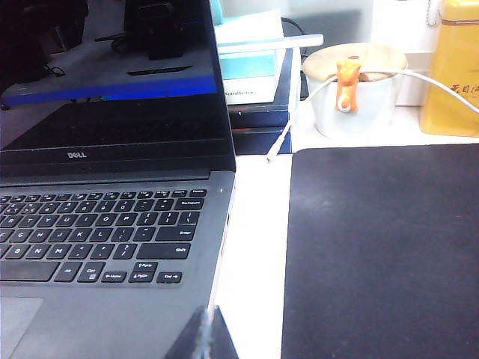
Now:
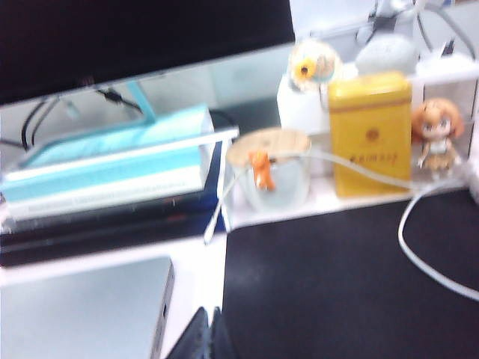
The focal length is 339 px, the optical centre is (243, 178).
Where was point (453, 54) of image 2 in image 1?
out of view
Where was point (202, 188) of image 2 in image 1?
[271, 99]
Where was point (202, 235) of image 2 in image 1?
[266, 152]
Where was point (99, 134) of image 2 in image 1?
hidden
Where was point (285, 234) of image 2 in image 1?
[360, 163]
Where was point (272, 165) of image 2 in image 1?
[359, 82]
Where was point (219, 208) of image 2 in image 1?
[289, 124]
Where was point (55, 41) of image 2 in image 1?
out of view
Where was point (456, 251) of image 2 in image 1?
out of view
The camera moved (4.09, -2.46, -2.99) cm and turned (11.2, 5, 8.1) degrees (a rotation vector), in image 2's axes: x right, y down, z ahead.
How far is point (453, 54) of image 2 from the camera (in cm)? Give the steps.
Same point in image 1: out of view, so can't triangulate
Depth: about 45.9 cm
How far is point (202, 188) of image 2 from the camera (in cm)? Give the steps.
Same point in image 1: (271, 99)
Lens distortion: small
With the camera's turn undone = (271, 99) rotated by (-11.2, -5, -8.1) degrees = (235, 166)
Disparity in x = 235 - 202 = 33 px
Pixels from centre = 235 - 243 = -8 px
Depth = (focal length * move right - pixels from centre * move ahead) / disparity = (339 * 4.09 - (-8) * (-2.99)) / 33 = (1386.51 - 23.92) / 33 = 1362.59 / 33 = 41.3 cm
